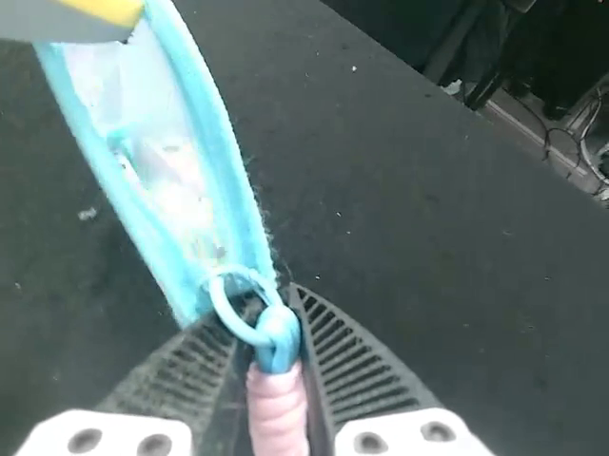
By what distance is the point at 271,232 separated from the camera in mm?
338

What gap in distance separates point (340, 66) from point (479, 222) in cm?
20.1

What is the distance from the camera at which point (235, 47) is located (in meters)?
0.410

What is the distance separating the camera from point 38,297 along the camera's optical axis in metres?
0.288

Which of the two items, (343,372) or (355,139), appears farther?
(355,139)

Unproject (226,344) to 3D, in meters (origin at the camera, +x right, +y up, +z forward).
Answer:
(-0.021, -0.029, 0.108)

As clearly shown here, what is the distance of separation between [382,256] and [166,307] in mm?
168

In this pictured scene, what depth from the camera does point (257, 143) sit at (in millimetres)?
370

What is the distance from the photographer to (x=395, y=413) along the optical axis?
0.285 ft

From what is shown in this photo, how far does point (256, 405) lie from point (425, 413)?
0.053 metres

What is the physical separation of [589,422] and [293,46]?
409 millimetres

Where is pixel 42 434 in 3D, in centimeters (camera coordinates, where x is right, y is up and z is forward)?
(-4.7, -3.6, 7.4)

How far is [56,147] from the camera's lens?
334mm

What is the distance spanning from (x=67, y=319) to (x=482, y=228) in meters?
0.329

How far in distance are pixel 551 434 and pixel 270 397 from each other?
11.30 inches

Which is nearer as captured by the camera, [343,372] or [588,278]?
[343,372]

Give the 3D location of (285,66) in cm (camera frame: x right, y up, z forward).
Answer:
(-2.4, 15.6, 41.1)

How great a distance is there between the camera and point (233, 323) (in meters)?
0.112

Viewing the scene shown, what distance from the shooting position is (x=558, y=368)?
33.4 centimetres

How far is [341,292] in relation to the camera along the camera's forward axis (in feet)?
1.075

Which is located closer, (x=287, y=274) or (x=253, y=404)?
(x=253, y=404)
